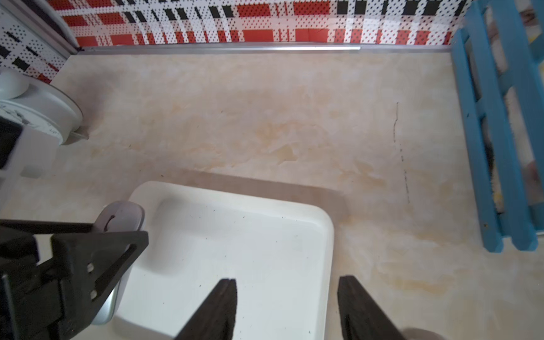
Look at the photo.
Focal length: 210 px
Q1. What is the distance between the camera and the point at (511,9)? Measure in inches. A rough figure will do.
A1. 8 inches

Q2. Where along the depth axis is the point at (120,29), counting from the camera? Measure in inches. A rough figure will do.
A2. 21 inches

Q3. How far does the point at (85,218) lie from the point of view of this shot? Measure in inches. A rough figure will do.
A3. 14 inches

Q4. Quick check: how far is the point at (307,128) from the point at (120,29)? Measure in inches. A rough figure will do.
A4. 21 inches

Q5. What is the distance between the point at (210,139) and the point at (511,9), measured point to point? Measure in inches. A rough figure will do.
A5. 16 inches

Q6. For the point at (210,139) and the point at (390,178), how much farther from the camera is the first? Measure in inches. A rough figure will do.
A6. 4 inches

